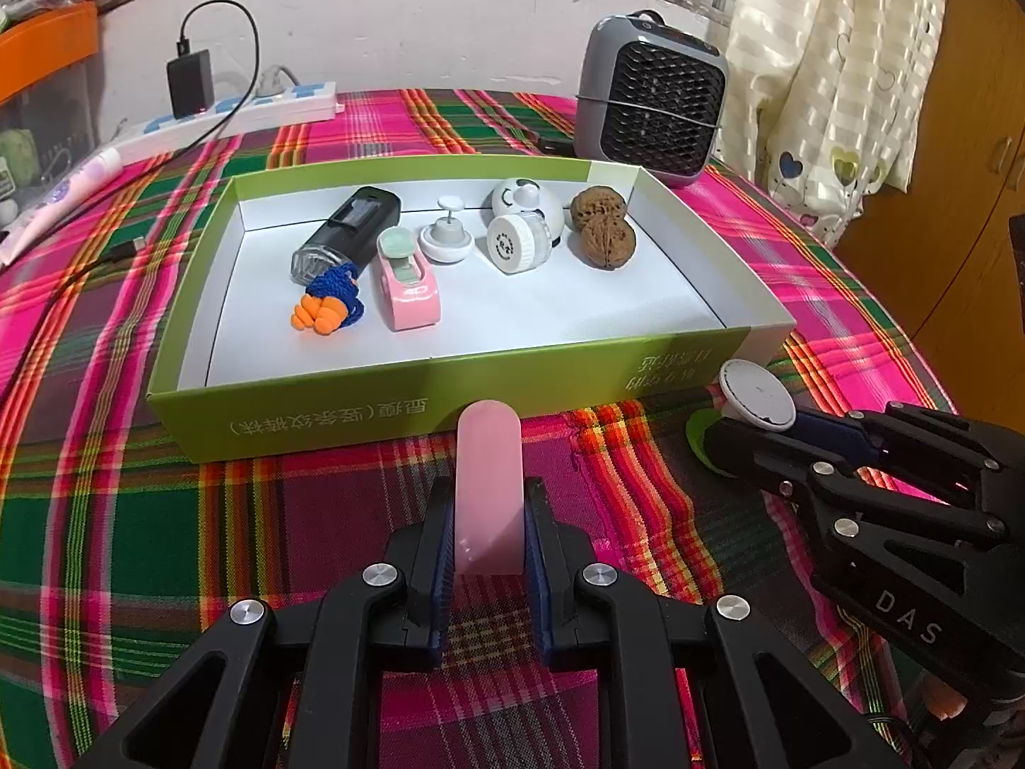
**Question:** I'm about to grab the pink bar. How wide is it in centimetres?
**Answer:** 1.7 centimetres

**Question:** What's the biggest dimension of the pink bar?
(A) 4.8 centimetres (B) 3.1 centimetres (C) 1.2 centimetres (D) 2.0 centimetres
**Answer:** A

**Question:** Depth of the pink bar from the viewer?
(A) 10.9 centimetres (B) 16.8 centimetres
**Answer:** A

**Question:** Range to the box?
(A) 11.9 centimetres (B) 4.3 centimetres (C) 7.2 centimetres
**Answer:** A

